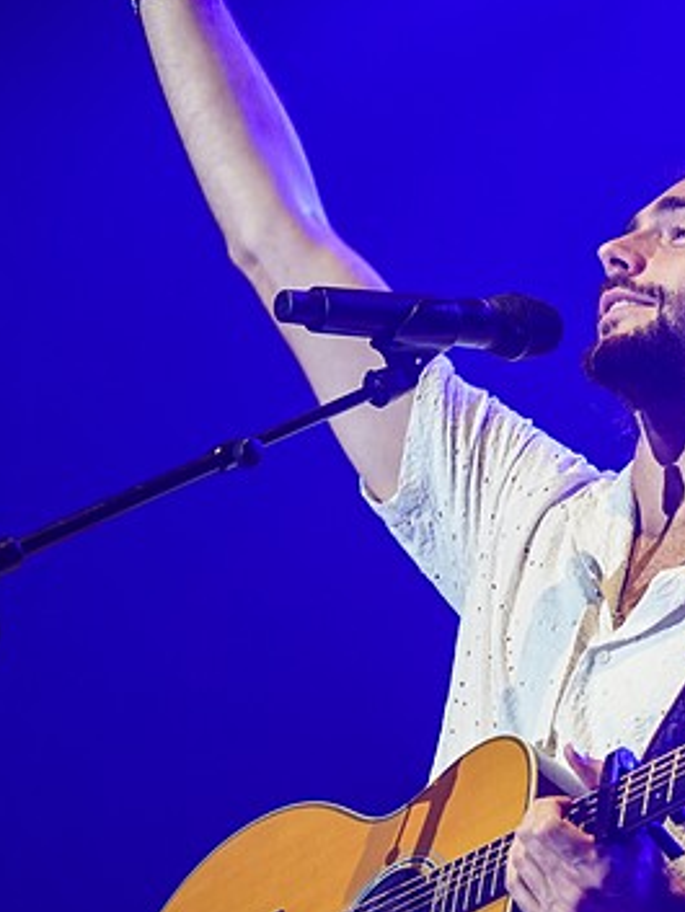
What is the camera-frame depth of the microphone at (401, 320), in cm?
295.7
